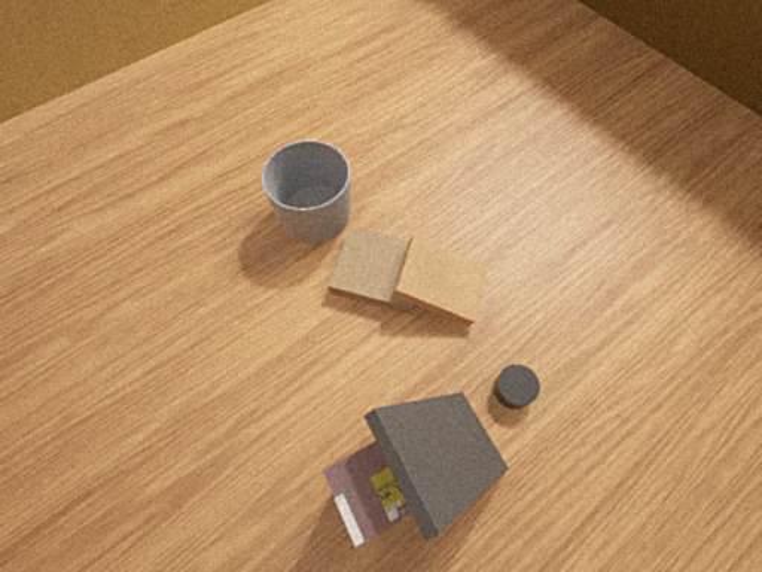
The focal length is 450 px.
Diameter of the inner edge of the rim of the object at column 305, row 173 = 94 millimeters
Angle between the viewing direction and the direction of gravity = 26 degrees
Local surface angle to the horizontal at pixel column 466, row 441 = 58 degrees
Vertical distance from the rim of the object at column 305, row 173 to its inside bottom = 75 millimeters
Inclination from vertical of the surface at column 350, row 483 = 90 degrees
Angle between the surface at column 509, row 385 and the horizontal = 0 degrees
